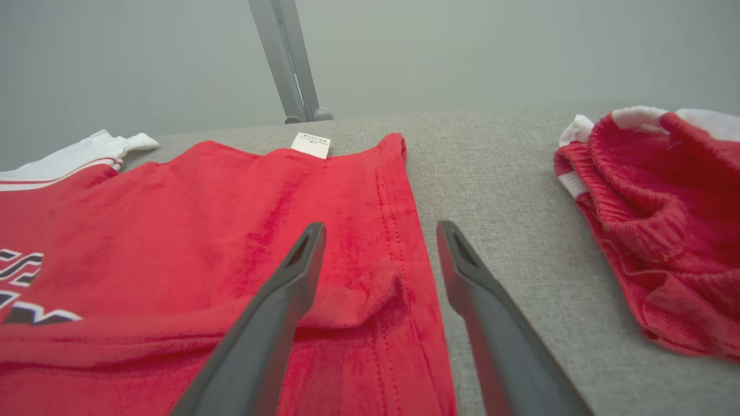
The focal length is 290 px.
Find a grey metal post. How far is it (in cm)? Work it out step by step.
Pixel: (287, 57)
Endpoints: (269, 66), (306, 54)
Size in the image = sqrt((306 - 269)**2 + (66 - 54)**2) = 39 px
Physical size ~ 7.3 cm
Distance from the camera = focal length * physical size / size in the image = 290 * 7.3 / 39 = 54.3 cm
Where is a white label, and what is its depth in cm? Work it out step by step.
Pixel: (311, 144)
Endpoints: (294, 139), (328, 149)
Size in the image = sqrt((328 - 294)**2 + (149 - 139)**2) = 35 px
Physical size ~ 2.8 cm
Distance from the camera = focal length * physical size / size in the image = 290 * 2.8 / 35 = 23.2 cm
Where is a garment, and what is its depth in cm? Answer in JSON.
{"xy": [202, 219], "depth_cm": 16.4}
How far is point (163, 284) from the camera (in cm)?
13.9
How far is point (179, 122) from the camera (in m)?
0.606
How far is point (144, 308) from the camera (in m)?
0.129
